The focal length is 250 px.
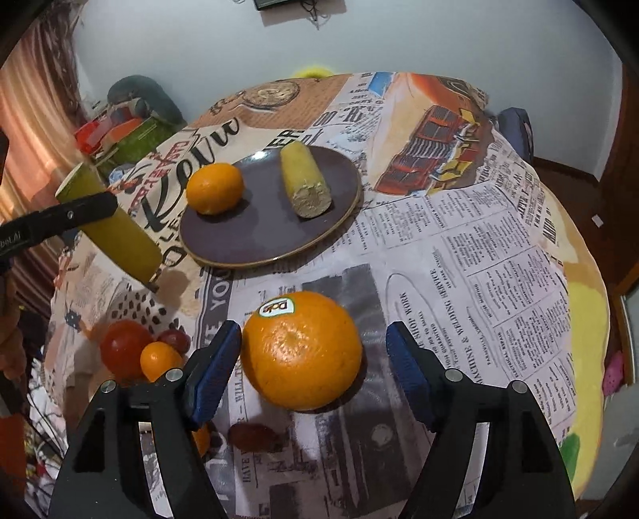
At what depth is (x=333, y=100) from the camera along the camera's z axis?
0.411m

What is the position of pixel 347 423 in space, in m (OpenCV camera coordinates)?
(0.020, 0.092, 0.121)

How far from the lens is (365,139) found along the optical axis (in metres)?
0.294

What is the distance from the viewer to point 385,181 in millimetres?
235

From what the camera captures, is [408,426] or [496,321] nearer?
[408,426]

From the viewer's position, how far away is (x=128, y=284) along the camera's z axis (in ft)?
0.738

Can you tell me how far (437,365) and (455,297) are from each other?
0.312 ft

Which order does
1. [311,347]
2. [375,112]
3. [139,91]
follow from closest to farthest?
1. [311,347]
2. [375,112]
3. [139,91]

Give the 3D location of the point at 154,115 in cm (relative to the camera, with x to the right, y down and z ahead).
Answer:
(-98.3, -93.0, 109.4)

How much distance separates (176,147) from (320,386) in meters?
0.507

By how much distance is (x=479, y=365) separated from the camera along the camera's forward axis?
118 millimetres

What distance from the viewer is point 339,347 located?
0.108m

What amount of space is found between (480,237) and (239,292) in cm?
20.5

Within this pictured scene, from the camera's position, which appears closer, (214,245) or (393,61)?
(214,245)

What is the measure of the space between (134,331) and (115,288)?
5.14 inches

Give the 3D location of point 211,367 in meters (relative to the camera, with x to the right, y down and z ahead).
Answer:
(-0.037, 0.037, 0.079)

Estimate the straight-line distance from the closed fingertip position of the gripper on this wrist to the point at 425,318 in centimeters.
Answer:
7.7

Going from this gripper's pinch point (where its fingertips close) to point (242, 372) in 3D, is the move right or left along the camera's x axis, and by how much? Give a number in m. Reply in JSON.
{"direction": "left", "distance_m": 0.047}

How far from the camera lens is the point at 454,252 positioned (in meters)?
0.172

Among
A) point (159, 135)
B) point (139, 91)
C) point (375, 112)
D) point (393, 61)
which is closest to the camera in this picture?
point (375, 112)

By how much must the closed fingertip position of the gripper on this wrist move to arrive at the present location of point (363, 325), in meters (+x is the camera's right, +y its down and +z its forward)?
(0.032, 0.003, 0.028)

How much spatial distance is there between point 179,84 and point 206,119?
1101 mm

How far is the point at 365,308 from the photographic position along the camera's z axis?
164mm

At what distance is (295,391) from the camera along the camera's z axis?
0.335ft

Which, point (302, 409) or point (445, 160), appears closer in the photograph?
point (302, 409)

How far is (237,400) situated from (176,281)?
132 mm

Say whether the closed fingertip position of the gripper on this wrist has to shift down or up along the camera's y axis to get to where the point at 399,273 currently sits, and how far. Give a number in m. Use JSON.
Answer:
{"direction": "up", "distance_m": 0.030}
